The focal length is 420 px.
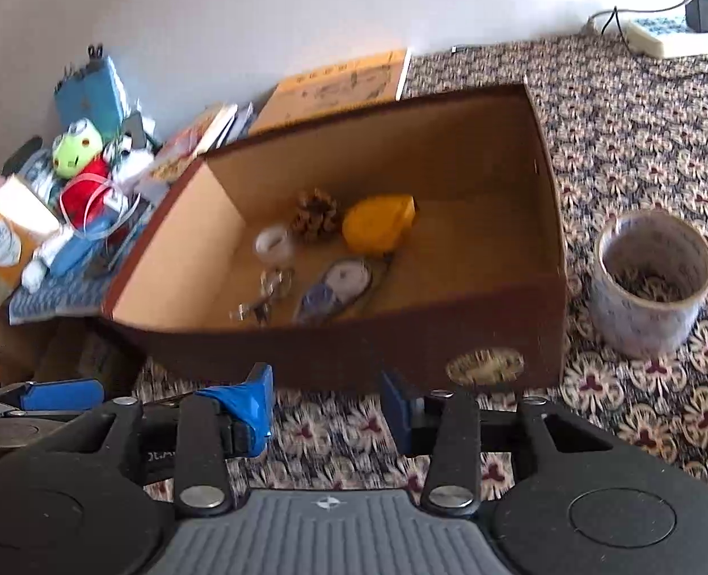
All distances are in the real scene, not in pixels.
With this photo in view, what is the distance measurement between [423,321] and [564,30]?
24.08 inches

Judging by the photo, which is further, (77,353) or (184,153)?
(77,353)

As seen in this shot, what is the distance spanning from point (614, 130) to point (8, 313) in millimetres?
1096

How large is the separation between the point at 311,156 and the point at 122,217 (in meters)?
0.444

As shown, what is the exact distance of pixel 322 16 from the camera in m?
0.599

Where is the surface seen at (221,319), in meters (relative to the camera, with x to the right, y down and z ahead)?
(-0.124, 0.031, 0.382)

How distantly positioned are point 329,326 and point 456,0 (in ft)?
1.943

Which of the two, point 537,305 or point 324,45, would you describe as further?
point 324,45

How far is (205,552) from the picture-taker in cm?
4.5

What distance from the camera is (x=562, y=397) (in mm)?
234

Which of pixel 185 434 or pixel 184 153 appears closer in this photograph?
pixel 185 434

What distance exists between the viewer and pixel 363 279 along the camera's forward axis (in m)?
0.343

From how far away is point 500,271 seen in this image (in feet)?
0.997

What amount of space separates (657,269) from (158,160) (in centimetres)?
75.8

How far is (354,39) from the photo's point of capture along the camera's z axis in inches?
24.56

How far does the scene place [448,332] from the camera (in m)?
0.191

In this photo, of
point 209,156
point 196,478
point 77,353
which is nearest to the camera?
point 196,478

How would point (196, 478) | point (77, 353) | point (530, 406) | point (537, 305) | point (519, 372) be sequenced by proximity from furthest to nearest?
point (77, 353) → point (519, 372) → point (537, 305) → point (530, 406) → point (196, 478)

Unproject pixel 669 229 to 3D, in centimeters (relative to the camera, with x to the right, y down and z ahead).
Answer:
(21.0, -3.5, 22.0)

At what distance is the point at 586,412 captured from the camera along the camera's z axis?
0.726 ft

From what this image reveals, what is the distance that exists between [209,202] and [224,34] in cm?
46.2

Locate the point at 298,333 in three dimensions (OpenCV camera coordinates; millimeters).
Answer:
(-28, 23, 210)

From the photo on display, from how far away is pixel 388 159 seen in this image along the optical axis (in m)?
0.361
